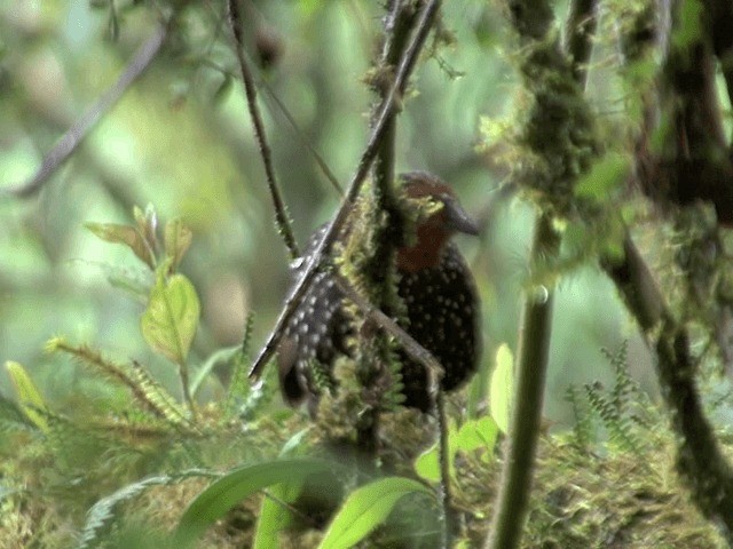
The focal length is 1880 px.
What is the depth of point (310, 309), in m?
1.38
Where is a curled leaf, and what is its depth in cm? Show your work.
Pixel: (171, 317)
Edges: (166, 262), (170, 358)
Apparent size = sqrt((170 - 166)^2 + (358 - 262)^2) = 96 px
Actual size: about 6.3 cm
Depth = focal length * actual size / apparent size = 1880 * 6.3 / 96 = 123.4 cm
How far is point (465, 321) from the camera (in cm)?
142.4
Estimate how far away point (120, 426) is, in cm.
113.0
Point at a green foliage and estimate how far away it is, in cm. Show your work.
Pixel: (239, 492)
Edges: (175, 532), (324, 461)
Apparent size = sqrt((324 - 175)^2 + (532 - 461)^2) = 165 px
Actual size: about 9.1 cm
Depth = focal length * actual size / apparent size = 1880 * 9.1 / 165 = 103.7 cm
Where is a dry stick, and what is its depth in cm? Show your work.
Pixel: (432, 386)
Edges: (340, 276), (448, 546)
Apparent size = sqrt((448 - 340)^2 + (546 - 276)^2) = 291 px
Actual size: about 14.8 cm
Depth = focal length * actual size / apparent size = 1880 * 14.8 / 291 = 95.6 cm
